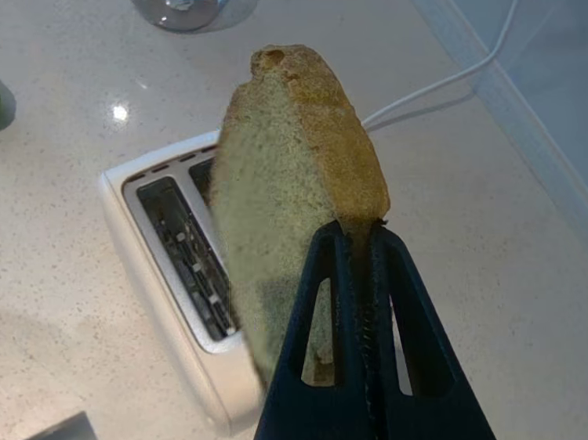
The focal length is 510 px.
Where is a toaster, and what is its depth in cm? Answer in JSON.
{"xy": [172, 271], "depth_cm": 36.2}
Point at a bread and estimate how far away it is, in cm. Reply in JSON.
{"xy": [292, 177], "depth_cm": 11.9}
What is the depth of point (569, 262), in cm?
62.9
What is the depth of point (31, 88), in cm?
56.0
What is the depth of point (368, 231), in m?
0.106
